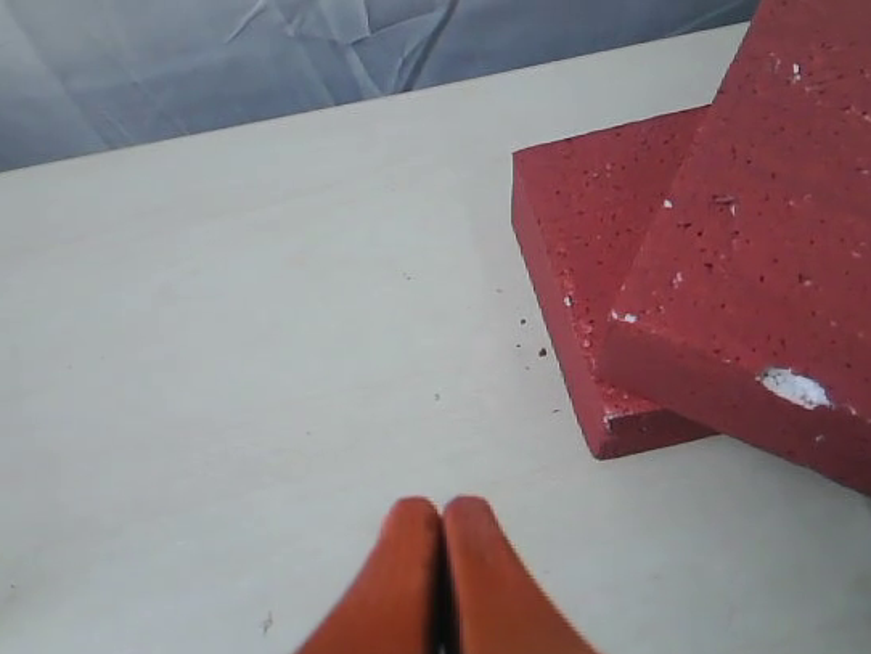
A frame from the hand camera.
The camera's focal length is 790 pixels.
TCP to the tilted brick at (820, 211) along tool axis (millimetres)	134
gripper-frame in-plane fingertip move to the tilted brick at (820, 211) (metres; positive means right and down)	+0.11, -0.03
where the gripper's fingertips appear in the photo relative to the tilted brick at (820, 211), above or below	below
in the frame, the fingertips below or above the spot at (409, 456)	below
